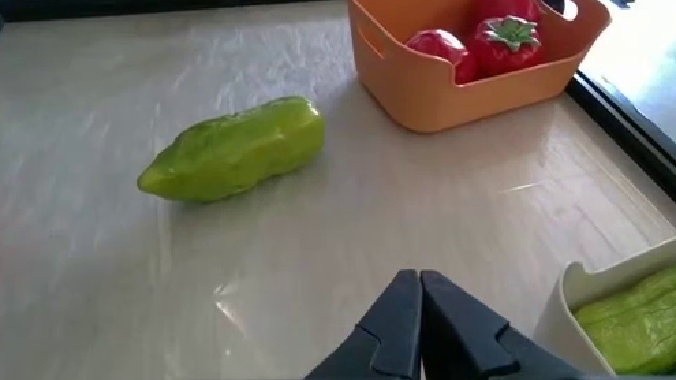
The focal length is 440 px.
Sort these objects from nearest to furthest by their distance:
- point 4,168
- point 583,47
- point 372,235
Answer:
point 372,235, point 4,168, point 583,47

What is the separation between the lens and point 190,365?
0.23 metres

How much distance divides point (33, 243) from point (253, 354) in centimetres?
16.0

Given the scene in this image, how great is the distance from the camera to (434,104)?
0.33m

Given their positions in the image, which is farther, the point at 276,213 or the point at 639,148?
the point at 639,148

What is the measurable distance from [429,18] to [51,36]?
368 mm

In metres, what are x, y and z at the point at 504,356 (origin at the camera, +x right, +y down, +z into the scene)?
(0.024, 0.024, 0.061)

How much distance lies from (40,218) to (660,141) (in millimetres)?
461

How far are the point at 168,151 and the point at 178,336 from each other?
0.372 ft

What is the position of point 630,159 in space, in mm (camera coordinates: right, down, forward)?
(243, -26, 345)

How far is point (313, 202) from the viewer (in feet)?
1.03

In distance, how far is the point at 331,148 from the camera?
35.3 centimetres

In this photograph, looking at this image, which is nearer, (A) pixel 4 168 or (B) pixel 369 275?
(B) pixel 369 275

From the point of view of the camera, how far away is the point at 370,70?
1.230 ft

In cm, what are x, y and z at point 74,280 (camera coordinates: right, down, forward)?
(-15.3, 5.3, 27.1)

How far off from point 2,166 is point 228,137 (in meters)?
0.17

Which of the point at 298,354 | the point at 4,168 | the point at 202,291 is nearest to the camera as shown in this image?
the point at 298,354

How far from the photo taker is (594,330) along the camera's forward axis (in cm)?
19.8

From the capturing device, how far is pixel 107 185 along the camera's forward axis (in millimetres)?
324

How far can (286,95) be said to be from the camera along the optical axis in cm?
40.1

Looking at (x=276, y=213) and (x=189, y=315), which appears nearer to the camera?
(x=189, y=315)

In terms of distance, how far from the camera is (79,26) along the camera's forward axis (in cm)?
47.8

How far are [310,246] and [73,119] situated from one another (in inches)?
9.00
